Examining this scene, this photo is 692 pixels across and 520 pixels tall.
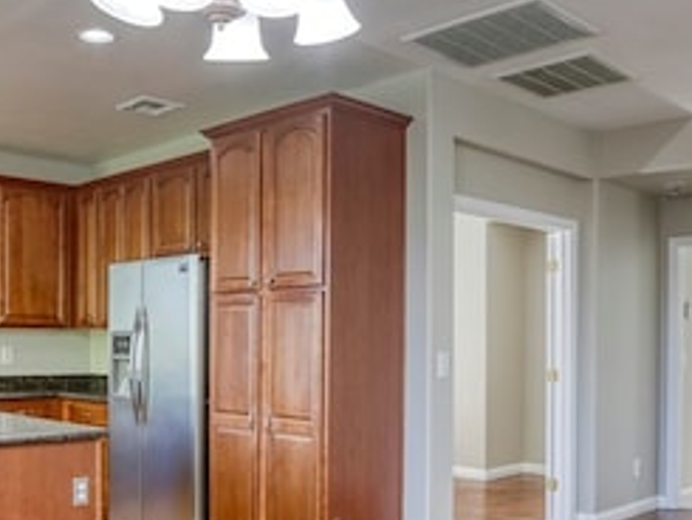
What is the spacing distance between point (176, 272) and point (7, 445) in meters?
1.88

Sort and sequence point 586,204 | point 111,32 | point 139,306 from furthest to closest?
point 586,204
point 139,306
point 111,32

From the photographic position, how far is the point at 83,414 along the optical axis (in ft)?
19.3

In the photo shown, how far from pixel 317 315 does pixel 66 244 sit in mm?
2938

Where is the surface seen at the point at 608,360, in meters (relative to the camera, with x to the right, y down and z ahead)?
(1.81, 0.72, 6.18)

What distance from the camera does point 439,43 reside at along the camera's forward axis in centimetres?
427

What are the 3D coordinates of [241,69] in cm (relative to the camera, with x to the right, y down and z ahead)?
(-57, -98, 456)

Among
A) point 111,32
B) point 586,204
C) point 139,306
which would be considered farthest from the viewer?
point 586,204

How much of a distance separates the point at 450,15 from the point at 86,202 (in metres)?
3.44

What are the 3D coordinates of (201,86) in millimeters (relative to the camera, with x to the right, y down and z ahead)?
(-829, -962, 4865)

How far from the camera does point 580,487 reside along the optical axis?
5962 mm

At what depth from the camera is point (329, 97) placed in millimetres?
4257

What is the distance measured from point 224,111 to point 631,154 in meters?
2.70

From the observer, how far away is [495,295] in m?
8.12

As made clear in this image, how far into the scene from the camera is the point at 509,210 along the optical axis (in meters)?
5.45

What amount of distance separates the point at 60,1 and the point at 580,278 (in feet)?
12.9

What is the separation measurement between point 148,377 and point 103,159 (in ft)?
7.73

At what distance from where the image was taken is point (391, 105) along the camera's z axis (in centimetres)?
479

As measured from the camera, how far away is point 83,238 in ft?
20.7

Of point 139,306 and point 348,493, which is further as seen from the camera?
point 139,306

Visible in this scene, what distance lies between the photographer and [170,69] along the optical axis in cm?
455

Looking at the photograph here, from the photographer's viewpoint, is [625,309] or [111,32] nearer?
[111,32]

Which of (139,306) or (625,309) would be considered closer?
(139,306)
